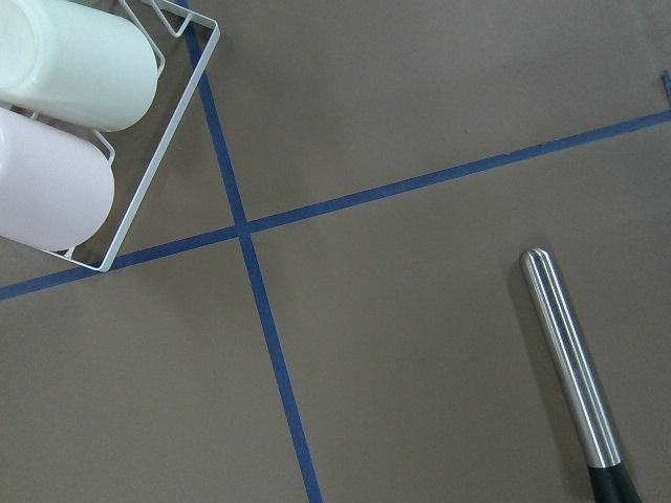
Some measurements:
What's the range from the camera to pixel (89, 270)?
A. 387 millimeters
B. 51 millimeters
C. 196 millimeters
D. 100 millimeters
A. 387 millimeters
How far is pixel (427, 83) to pixel (252, 411)?
A. 312 millimeters
B. 463 millimeters
C. 210 millimeters
A. 312 millimeters
So how far is pixel (103, 93) from pixel (194, 362)?
A. 1131 millimeters
B. 362 millimeters
C. 640 millimeters
D. 205 millimeters
D. 205 millimeters
Quick check: how far is pixel (5, 90) from pixel (101, 49)?
A. 55 millimeters
B. 110 millimeters
A. 55 millimeters
Determine whether pixel (427, 83) or pixel (103, 93) is closer to the camera.
A. pixel (427, 83)
B. pixel (103, 93)
B. pixel (103, 93)
What's the depth to pixel (252, 411)?
A. 565 millimeters
B. 840 millimeters
C. 255 millimeters
D. 380 millimeters
D. 380 millimeters
